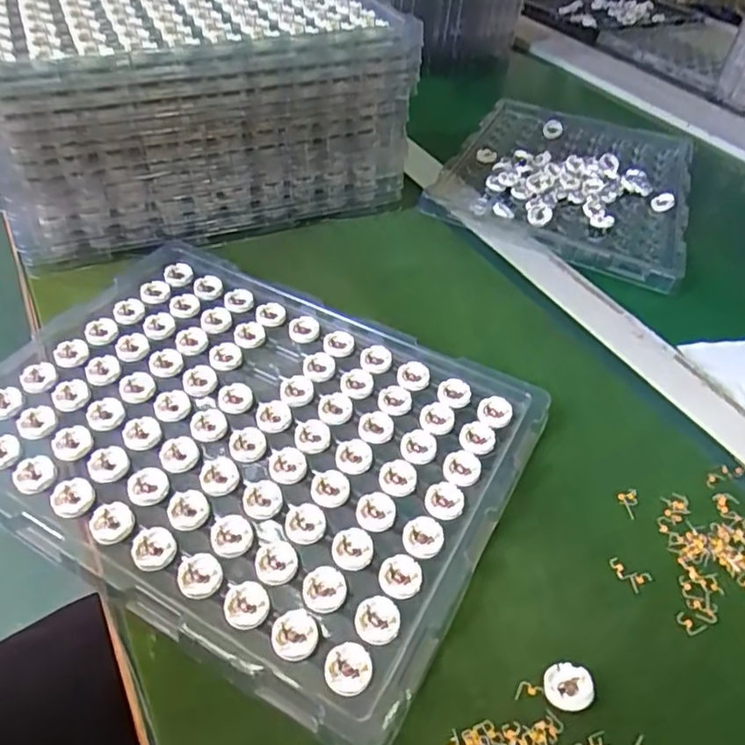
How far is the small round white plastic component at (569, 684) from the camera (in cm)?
30.3
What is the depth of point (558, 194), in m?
0.697
